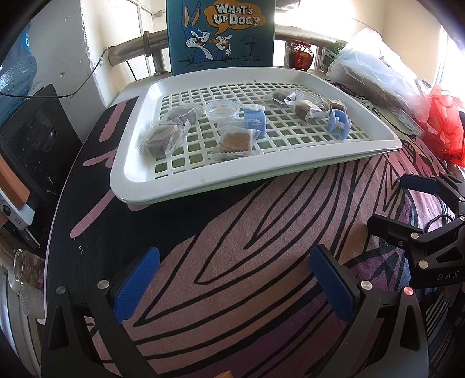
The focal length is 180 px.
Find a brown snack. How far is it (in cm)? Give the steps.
Pixel: (233, 142)
Edges: (219, 143), (252, 141)
Size in pixels = sqrt((252 - 219)**2 + (143 - 141)**2) = 33 px
True size ~ 2.5 cm
Depth = focal length * true size / size in pixels = 180 * 2.5 / 33 = 13.6 cm
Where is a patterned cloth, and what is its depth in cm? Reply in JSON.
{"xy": [234, 298], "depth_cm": 9.5}
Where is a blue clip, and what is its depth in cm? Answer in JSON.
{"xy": [339, 124], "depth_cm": 16.5}
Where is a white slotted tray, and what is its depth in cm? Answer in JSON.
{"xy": [192, 175], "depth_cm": 10.3}
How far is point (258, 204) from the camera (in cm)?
13.5
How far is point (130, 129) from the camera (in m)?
0.141
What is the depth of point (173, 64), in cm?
31.3
